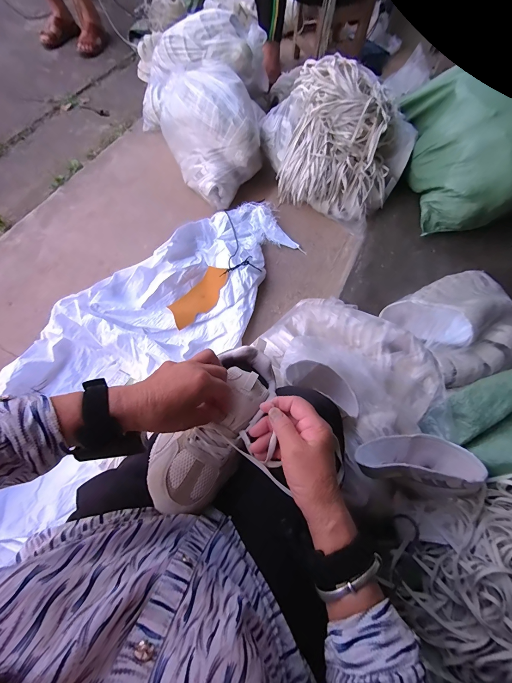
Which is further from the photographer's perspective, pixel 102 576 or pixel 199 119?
pixel 199 119

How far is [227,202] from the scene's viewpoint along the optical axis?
111.5 centimetres

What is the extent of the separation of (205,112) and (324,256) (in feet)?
2.087

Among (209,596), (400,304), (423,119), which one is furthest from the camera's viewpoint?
(423,119)

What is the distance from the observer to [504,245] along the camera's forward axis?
1.107m

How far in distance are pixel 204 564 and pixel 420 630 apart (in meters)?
0.471

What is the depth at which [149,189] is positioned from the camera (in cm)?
117.7

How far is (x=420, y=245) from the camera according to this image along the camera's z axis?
41.49 inches

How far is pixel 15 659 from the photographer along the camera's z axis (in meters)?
0.156

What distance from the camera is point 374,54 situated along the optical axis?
1.525m

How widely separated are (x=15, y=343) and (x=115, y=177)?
756 mm

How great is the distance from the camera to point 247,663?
0.668ft

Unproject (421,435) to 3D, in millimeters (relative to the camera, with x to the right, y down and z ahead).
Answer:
(335, 189, 595)

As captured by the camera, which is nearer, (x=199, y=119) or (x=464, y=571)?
(x=464, y=571)

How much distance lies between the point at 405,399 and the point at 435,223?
2.341ft

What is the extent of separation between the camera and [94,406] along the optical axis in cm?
29.8

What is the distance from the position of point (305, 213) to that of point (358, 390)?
0.744 meters

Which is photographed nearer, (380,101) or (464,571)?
(464,571)

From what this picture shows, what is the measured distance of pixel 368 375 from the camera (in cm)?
63.0

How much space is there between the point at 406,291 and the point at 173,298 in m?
0.749

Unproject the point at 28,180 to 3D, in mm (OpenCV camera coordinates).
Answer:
(-938, -663, 1214)

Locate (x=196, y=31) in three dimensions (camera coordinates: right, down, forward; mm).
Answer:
(-227, -1176, 1116)

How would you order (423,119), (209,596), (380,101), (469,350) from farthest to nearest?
(423,119), (380,101), (469,350), (209,596)
